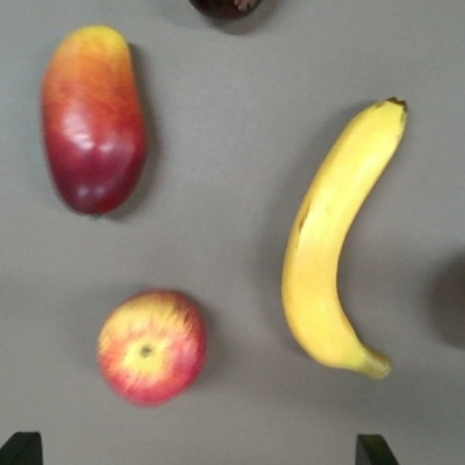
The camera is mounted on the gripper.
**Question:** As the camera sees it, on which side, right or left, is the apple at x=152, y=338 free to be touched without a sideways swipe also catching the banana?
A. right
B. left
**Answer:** B

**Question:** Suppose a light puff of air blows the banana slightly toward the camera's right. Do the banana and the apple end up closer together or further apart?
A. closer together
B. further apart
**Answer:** B

